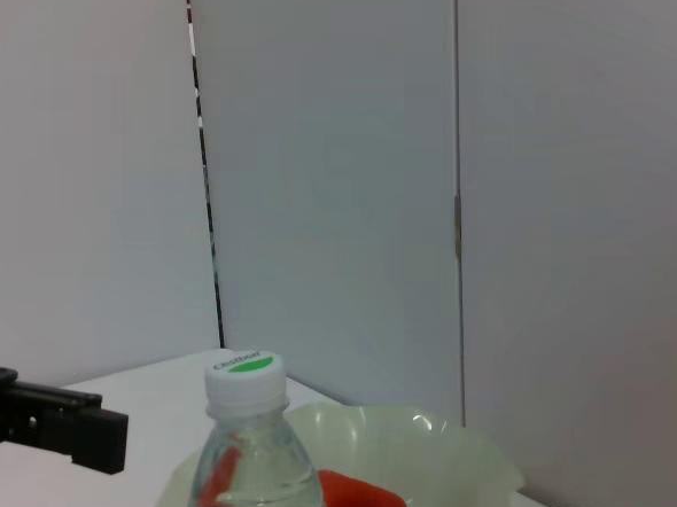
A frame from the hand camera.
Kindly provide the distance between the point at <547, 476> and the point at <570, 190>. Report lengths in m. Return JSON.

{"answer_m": 0.202}

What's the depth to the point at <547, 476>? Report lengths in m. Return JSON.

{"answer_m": 0.488}

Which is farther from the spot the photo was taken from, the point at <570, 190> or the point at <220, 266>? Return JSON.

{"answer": "point at <220, 266>"}

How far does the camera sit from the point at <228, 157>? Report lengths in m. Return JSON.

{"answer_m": 0.776}

